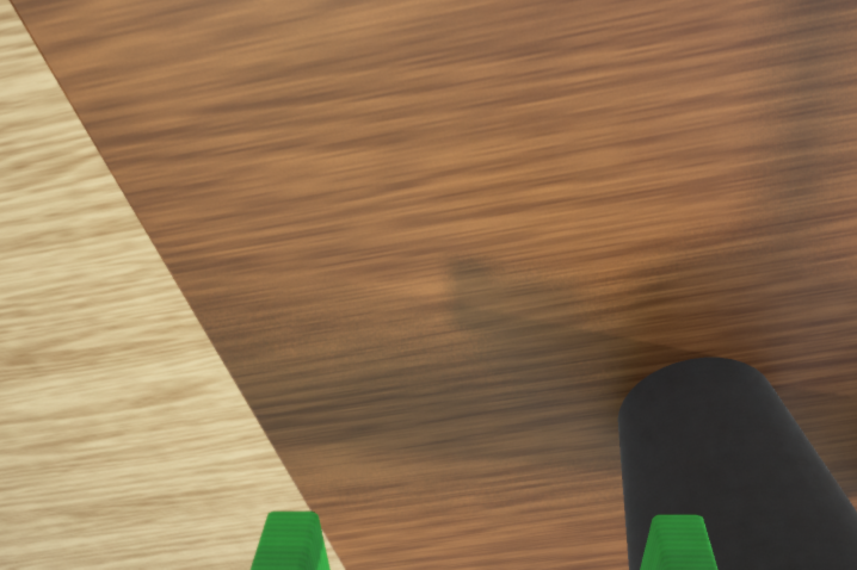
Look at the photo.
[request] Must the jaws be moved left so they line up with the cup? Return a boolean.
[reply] False
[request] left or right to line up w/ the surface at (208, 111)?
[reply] For the surface at (208, 111), it's left.
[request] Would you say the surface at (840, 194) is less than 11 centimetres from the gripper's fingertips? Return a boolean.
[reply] False
